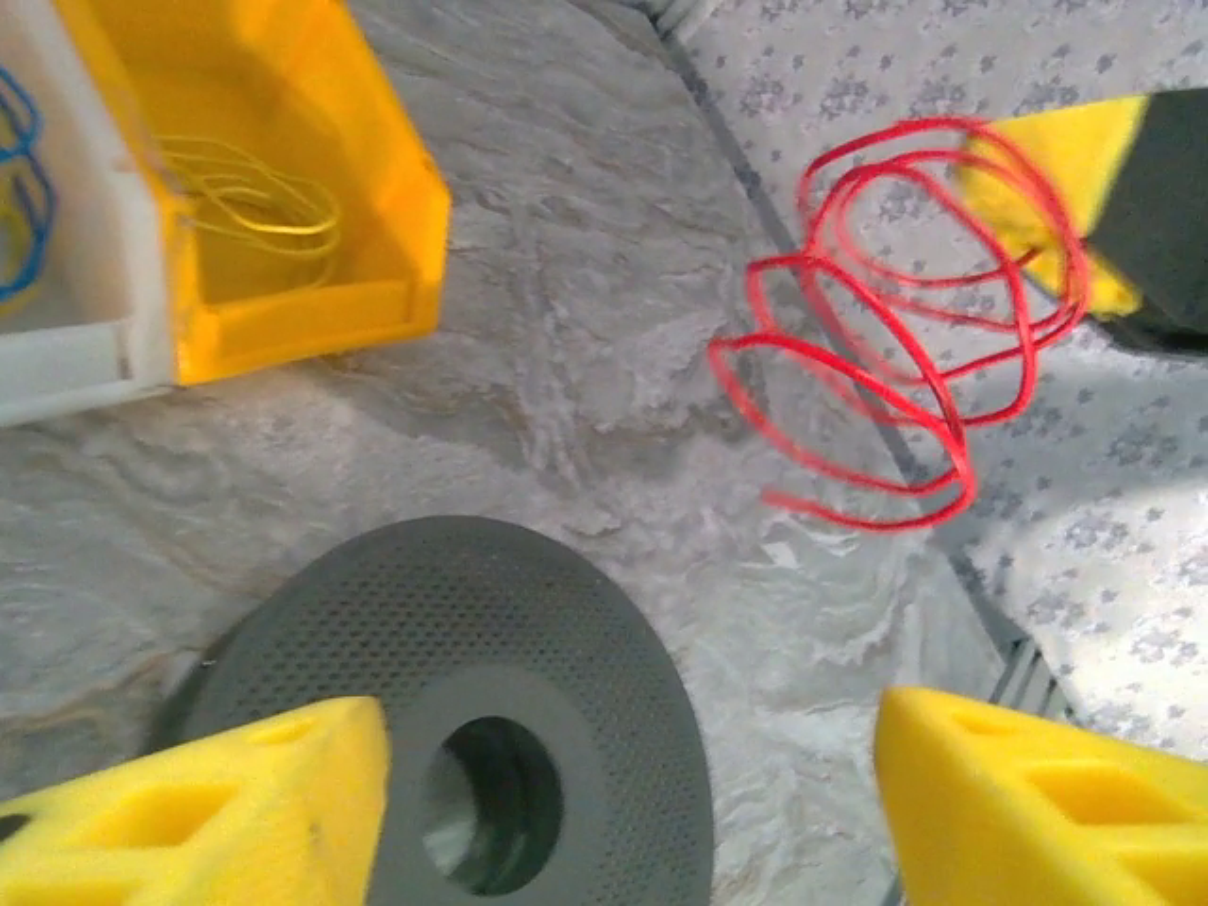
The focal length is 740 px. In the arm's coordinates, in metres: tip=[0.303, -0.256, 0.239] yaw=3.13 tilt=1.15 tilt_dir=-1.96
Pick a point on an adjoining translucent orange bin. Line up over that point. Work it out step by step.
Adjoining translucent orange bin: at (278, 80)
Spot straight below the gripper: (196, 844)
Error right in the image ≈ -0.063 m (measured parallel to the ground, though from here the point appears right of the landing spot)
Error up in the image ≈ 0.330 m
Image right, in the arm's axes = (cos(yaw), sin(yaw)) = (cos(3.13), sin(3.13)) = (-1.000, 0.012)
Image up, in the arm's axes = (-sin(yaw), cos(yaw)) = (-0.012, -1.000)
Move = error right × image right + error up × image up = -0.063 × (-1.000, 0.012) + 0.330 × (-0.012, -1.000) = (0.059, -0.331) m
Goal = tip + move = (0.303, -0.256) + (0.059, -0.331) = (0.362, -0.587) m
Length of the move = √(0.059² + (-0.331)²) = 0.336 m
Lined up to begin with (within 0.02 m)? 0.336 ≥ 0.02, so no
